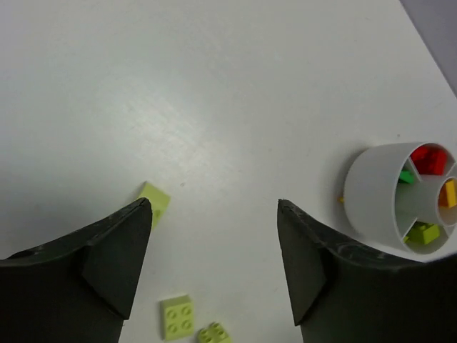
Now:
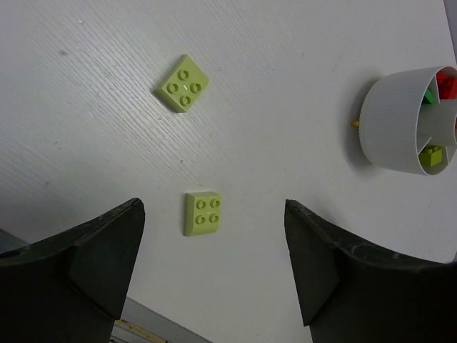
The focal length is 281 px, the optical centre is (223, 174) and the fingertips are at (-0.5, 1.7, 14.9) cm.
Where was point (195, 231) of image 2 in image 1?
[168, 338]
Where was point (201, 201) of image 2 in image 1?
[172, 311]
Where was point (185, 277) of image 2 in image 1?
out of view
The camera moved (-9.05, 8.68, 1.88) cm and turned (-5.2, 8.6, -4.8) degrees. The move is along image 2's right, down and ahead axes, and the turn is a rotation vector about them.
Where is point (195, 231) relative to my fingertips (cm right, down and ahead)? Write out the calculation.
Match in image 1: (168, 338)
Lens distortion: small
With the camera's turn undone = (168, 338) rotated by (5.2, -8.6, 4.8) degrees = (114, 305)
Shift in x = 114 − 195 = -81 px
Pixels from centre = 114 − 223 = -109 px
Depth = (focal length × move right − pixels from centre × move ahead) / shift = (281 × (-9.05) − (-109) × 1.88) / (-81) = (-2543.05 − (-204.92)) / (-81) = -2338.13 / (-81) = 28.9 cm
Right of the camera = (x − centre x) × depth / focal length = (195 − 223) × 28.9 / 281 = -2.9 cm
Down from the camera = (y − centre y) × depth / focal length = (231 − 174) × 28.9 / 281 = 5.9 cm
Offset = (right, down, depth) − fingertips = (-2.9, 5.9, 28.9) − (-0.5, 1.7, 14.9) = (-2.4, 4.2, 14.0) cm
If I closed now, would that point be between the fingertips? no
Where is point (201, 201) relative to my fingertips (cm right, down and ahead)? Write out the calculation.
Match in image 1: (172, 311)
Lens distortion: small
With the camera's turn undone = (172, 311) rotated by (5.2, -8.6, 4.8) degrees = (119, 279)
Shift in x = 119 − 201 = -82 px
Pixels from centre = 119 − 223 = -104 px
Depth = (focal length × move right − pixels from centre × move ahead) / shift = (281 × (-9.05) − (-104) × 1.88) / (-82) = (-2543.05 − (-195.52)) / (-82) = -2347.53 / (-82) = 28.6 cm
Right of the camera = (x − centre x) × depth / focal length = (201 − 223) × 28.6 / 281 = -2.2 cm
Down from the camera = (y − centre y) × depth / focal length = (201 − 174) × 28.6 / 281 = 2.7 cm
Offset = (right, down, depth) − fingertips = (-2.2, 2.7, 28.6) − (-0.5, 1.7, 14.9) = (-1.7, 1.0, 13.7) cm
If I closed now, would that point be between the fingertips? no
